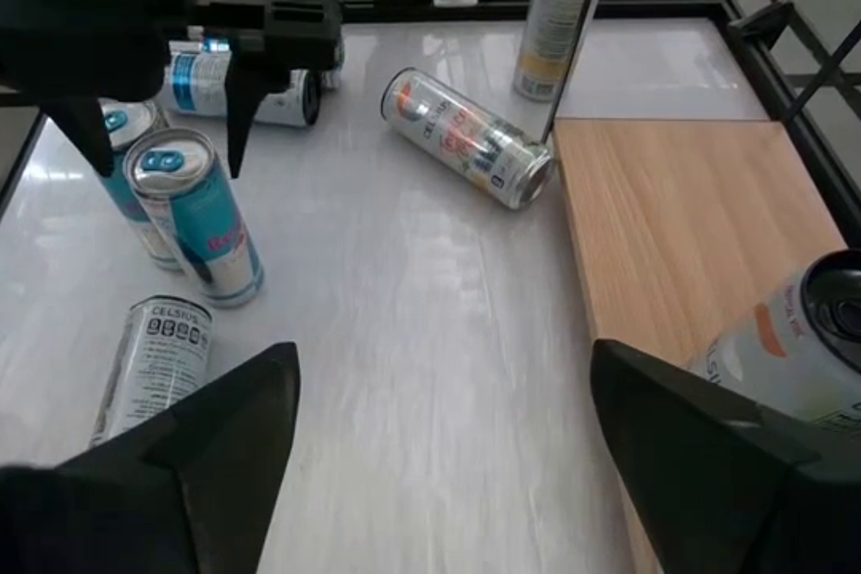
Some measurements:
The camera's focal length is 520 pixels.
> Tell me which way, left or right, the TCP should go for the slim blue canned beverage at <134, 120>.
left
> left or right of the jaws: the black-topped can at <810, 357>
right
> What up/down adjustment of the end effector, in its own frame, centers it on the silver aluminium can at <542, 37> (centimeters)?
up: 10.1
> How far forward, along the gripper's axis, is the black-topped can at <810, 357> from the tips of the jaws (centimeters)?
5.7
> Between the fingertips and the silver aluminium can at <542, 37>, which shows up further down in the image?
the fingertips
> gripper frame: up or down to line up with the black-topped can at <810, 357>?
down
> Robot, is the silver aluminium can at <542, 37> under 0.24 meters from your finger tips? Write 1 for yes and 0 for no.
0
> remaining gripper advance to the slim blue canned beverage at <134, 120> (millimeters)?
234
